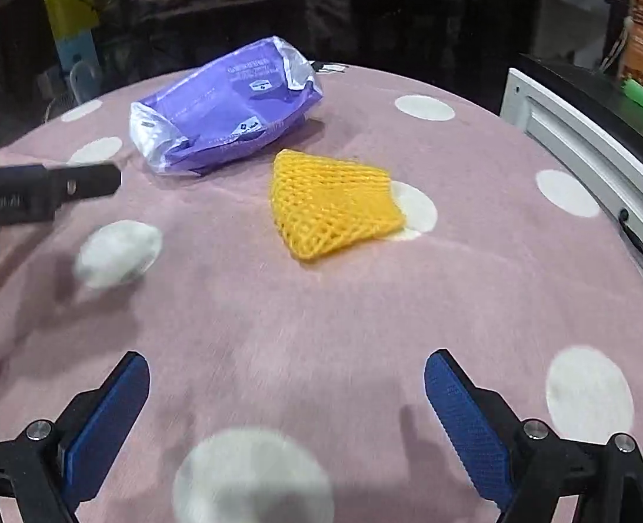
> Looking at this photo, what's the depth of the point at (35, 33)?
64.2 centimeters.
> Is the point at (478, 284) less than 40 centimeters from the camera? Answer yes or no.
Yes.
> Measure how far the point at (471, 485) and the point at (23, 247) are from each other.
34.9 centimeters.
